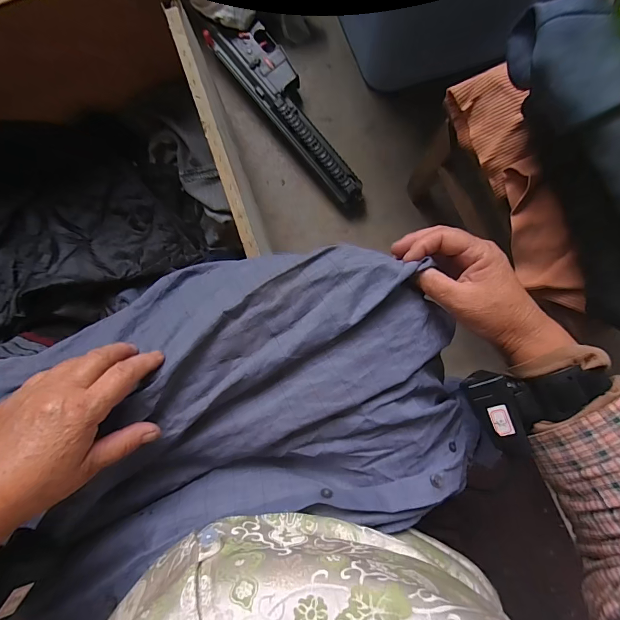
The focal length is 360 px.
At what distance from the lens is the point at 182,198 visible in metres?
0.643

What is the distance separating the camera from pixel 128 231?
659 mm

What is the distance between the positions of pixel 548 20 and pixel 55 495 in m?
0.519

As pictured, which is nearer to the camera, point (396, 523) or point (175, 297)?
point (396, 523)

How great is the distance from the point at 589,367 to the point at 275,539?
0.266 meters

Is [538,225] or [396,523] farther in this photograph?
[538,225]

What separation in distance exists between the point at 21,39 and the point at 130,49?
0.456 feet

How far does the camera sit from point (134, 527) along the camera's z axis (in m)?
0.312

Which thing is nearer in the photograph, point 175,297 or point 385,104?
point 175,297

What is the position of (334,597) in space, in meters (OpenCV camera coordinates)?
(0.012, 0.142, 0.176)

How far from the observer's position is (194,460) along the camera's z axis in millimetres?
332

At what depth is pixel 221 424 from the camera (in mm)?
318

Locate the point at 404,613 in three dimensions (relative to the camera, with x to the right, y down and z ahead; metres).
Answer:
(0.042, 0.136, 0.160)

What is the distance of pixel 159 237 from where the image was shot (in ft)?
2.088

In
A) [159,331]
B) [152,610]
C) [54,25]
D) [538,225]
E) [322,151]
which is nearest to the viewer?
[152,610]

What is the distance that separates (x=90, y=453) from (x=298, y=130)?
0.658 meters

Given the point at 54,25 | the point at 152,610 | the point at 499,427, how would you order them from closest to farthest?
the point at 152,610 → the point at 499,427 → the point at 54,25

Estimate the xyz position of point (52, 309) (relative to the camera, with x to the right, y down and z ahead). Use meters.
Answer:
(-0.422, -0.001, 0.587)

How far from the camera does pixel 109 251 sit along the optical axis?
2.065 feet

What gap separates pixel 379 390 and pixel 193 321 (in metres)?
0.174

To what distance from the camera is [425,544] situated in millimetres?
331

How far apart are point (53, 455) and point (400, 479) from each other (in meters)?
0.277

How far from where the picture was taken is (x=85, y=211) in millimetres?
644
